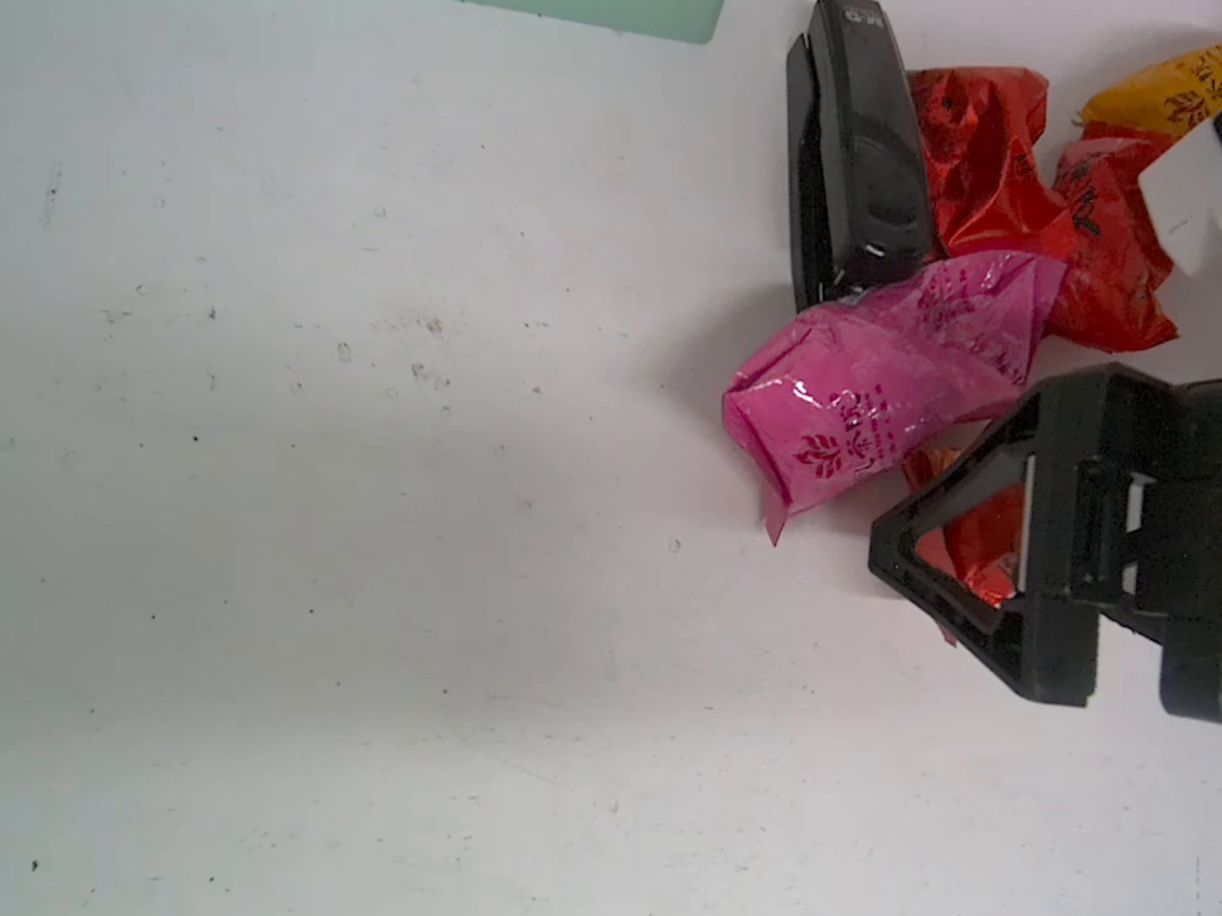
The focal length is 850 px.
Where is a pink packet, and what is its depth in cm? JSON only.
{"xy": [891, 364], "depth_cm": 25.0}
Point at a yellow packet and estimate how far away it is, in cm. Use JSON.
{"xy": [1168, 96], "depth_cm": 31.2}
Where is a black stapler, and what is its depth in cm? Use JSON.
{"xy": [858, 175], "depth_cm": 26.2}
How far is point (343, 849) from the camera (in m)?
0.231
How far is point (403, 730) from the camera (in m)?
0.240
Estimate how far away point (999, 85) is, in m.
0.280
